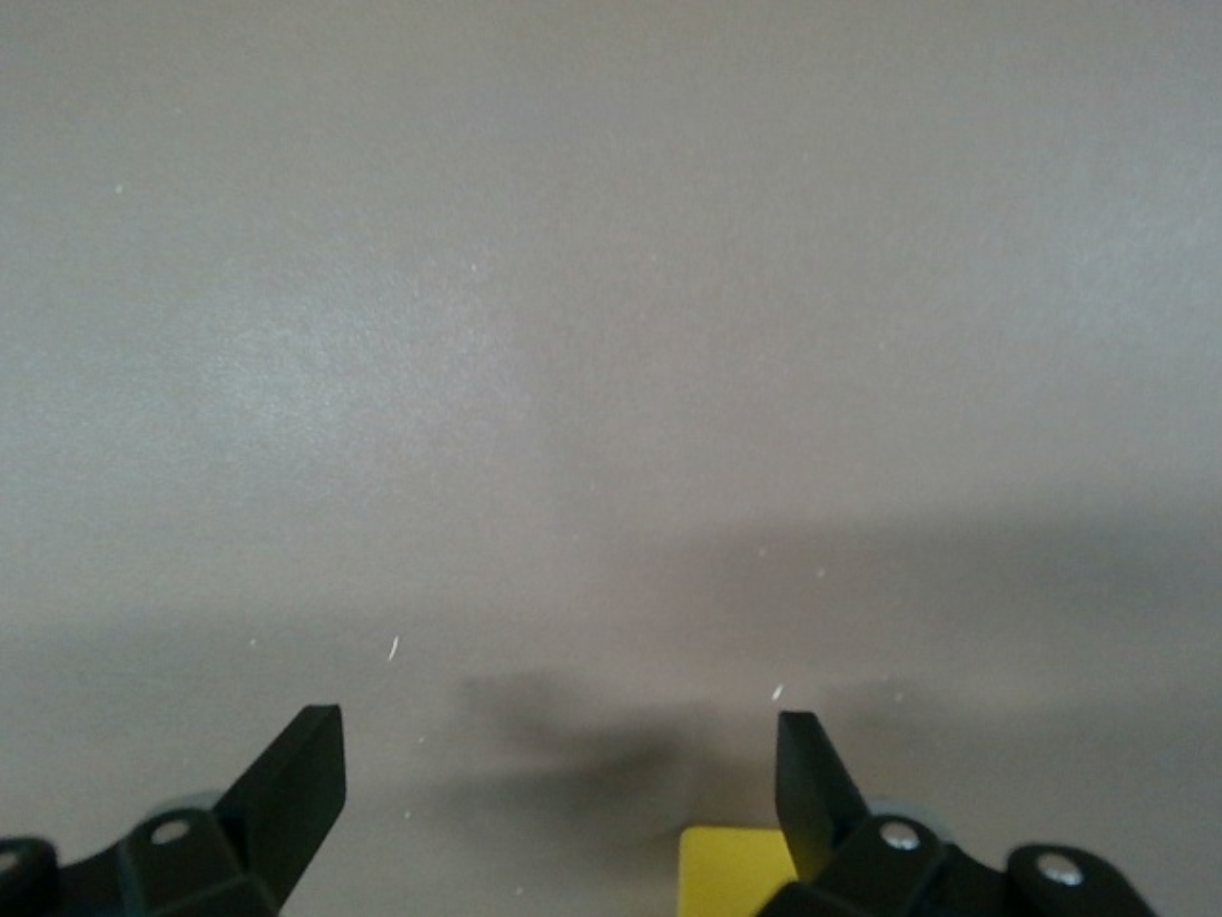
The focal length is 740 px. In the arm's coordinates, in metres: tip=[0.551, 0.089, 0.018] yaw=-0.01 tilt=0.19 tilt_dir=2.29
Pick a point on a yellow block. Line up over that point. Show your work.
Yellow block: at (732, 868)
Where the gripper would land: (583, 699)
Gap right in the picture ≈ 0.036 m
Gap up in the picture ≈ -0.033 m
Picture right, in the arm's axes = (cos(yaw), sin(yaw)) = (cos(-0.01), sin(-0.01)) = (1.000, -0.010)
Picture up, in the arm's axes = (-sin(yaw), cos(yaw)) = (0.010, 1.000)
Move = gap right × picture right + gap up × picture up = 0.036 × (1.000, -0.010) + (-0.033) × (0.010, 1.000) = (0.036, -0.033) m
Goal = tip + move = (0.551, 0.089) + (0.036, -0.033) = (0.587, 0.056) m
Distance to move = √(0.036² + (-0.033)²) = 0.049 m
Lined up before moving (within 0.02 m)? 0.049 ≥ 0.02, so no
